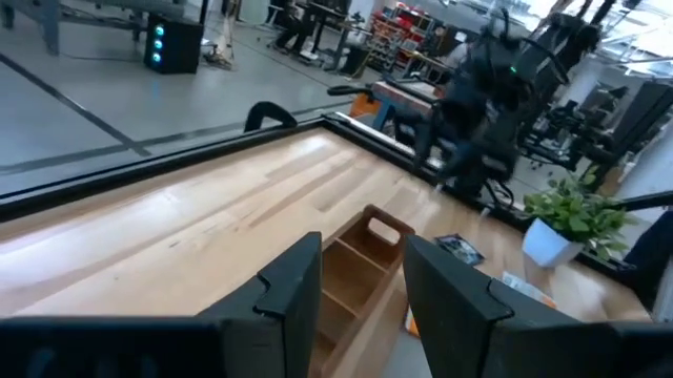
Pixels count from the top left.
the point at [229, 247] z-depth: 36.9 cm
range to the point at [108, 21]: 335.2 cm
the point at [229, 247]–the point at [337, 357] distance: 17.5 cm
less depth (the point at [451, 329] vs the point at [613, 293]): the point at [451, 329]
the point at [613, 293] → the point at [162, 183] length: 77.9 cm
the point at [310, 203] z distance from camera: 50.4 cm
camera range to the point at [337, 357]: 25.7 cm
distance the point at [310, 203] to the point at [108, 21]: 401.7 cm
